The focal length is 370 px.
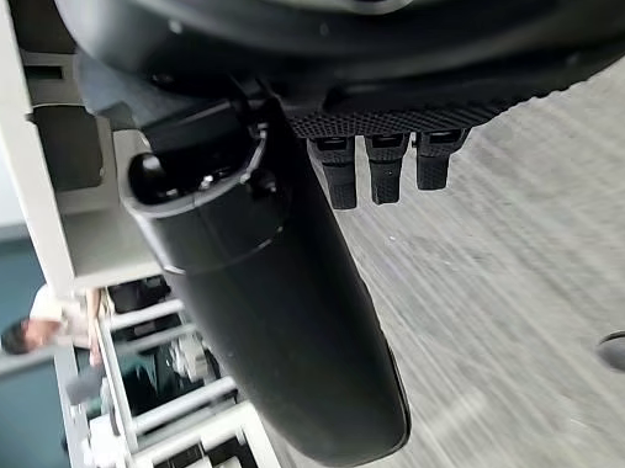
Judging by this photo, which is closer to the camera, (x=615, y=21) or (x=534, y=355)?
(x=615, y=21)

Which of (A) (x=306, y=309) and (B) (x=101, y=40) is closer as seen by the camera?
(B) (x=101, y=40)

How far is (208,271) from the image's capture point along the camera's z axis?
0.071 m

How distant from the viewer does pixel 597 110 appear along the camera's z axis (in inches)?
21.96

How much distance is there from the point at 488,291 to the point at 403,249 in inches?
10.38

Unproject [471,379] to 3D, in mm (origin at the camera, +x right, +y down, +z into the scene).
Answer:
(385, 354, 882)

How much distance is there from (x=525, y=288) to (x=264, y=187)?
78.1 cm

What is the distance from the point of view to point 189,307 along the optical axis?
0.256ft

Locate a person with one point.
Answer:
[32, 334]

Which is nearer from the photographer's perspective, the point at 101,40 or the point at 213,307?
the point at 101,40

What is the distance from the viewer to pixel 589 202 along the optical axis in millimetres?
587

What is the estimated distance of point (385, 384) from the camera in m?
0.099

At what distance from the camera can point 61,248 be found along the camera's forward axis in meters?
0.948

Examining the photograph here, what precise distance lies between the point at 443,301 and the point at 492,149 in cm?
38.9

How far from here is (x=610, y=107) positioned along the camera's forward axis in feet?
1.781

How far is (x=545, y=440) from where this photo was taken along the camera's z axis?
74.1 cm

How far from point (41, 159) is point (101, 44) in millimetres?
917

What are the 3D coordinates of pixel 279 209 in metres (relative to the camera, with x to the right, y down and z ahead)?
(-0.006, -0.004, 0.070)
